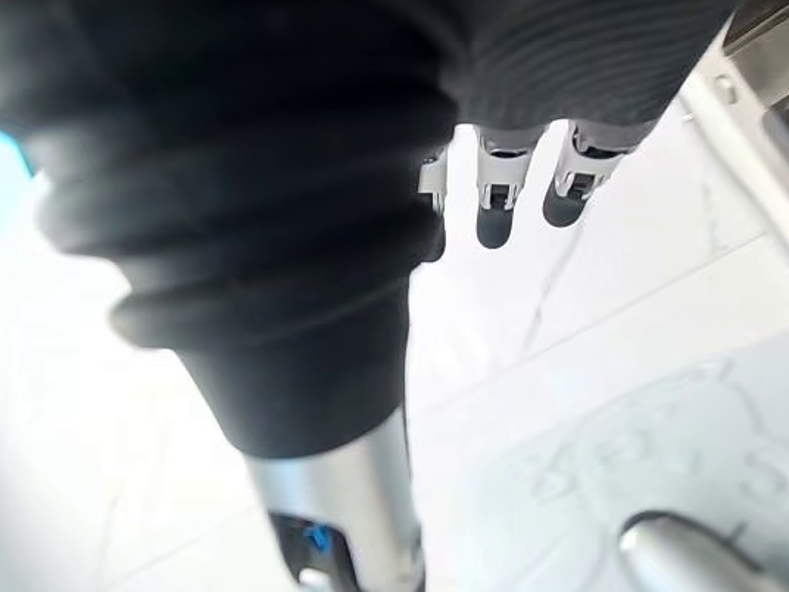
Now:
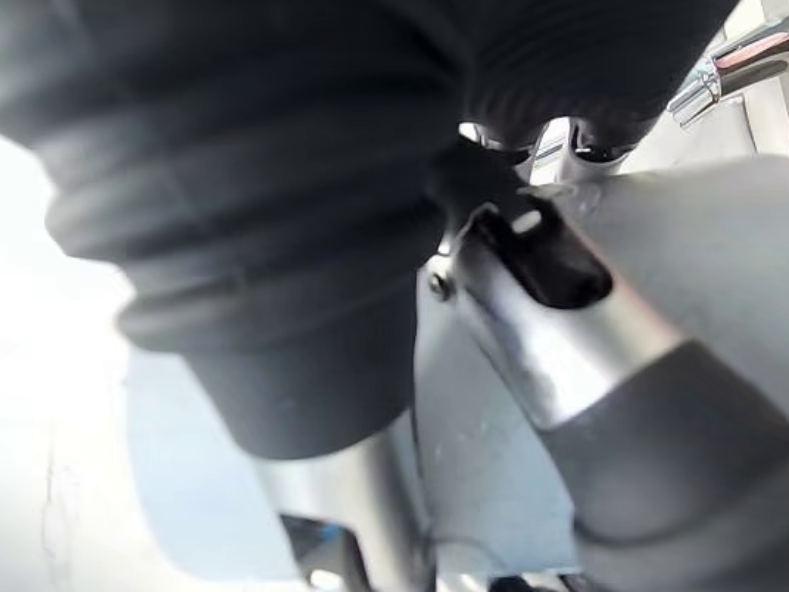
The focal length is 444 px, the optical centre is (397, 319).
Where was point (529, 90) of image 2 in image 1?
on the gripper
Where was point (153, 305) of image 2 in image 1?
on the gripper
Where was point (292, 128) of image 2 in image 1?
on the gripper
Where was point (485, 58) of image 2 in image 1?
on the gripper
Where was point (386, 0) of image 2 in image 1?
on the gripper
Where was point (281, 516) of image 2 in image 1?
on the gripper
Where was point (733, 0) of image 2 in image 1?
on the gripper
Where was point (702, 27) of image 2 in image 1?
on the gripper
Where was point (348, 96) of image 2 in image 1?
on the gripper
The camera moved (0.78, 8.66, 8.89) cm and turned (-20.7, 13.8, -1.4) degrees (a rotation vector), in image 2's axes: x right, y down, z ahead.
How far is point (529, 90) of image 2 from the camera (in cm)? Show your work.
Same point in image 1: it moves with the camera, so can't triangulate
Depth ≈ 7.6 cm
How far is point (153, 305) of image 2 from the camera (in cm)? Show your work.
Same point in image 1: it moves with the camera, so can't triangulate
Depth ≈ 5.4 cm
